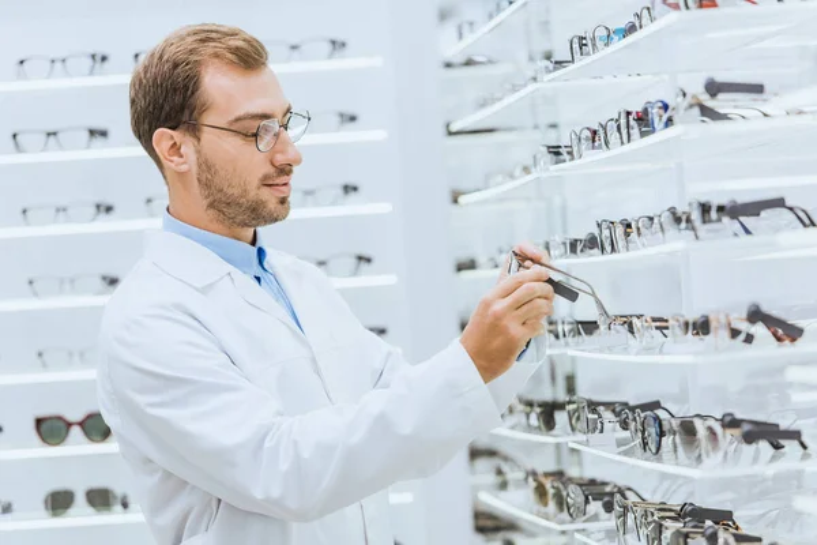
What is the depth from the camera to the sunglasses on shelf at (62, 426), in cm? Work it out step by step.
Opposite edges: (36, 433), (108, 426)
Physical span across the line of sight ≈ 36.1 cm
Span in the image = √((108 − 36)² + (433 − 426)²) = 72 px
Focal length ≈ 1230 px
Distance = focal length × physical span / span in the image = 1230 × 36.1 / 72 = 616.7 cm
